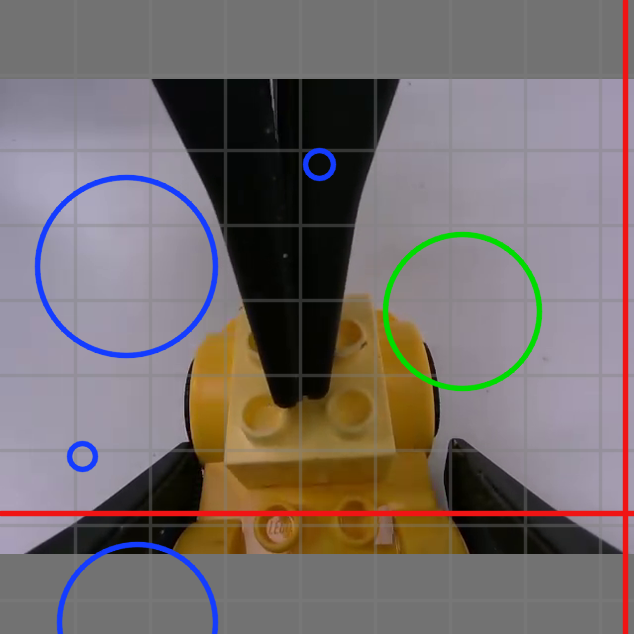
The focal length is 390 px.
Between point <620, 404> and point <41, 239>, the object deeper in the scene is point <41, 239>.
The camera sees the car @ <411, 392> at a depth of 84 mm.
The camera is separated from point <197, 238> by 161 mm.
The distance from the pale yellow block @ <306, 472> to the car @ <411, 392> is 28 mm.
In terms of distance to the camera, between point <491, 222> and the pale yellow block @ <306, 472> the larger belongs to point <491, 222>.
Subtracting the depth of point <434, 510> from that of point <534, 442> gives 31 mm.
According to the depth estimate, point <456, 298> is 137 mm from the camera.
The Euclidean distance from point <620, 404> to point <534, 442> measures 30 mm.
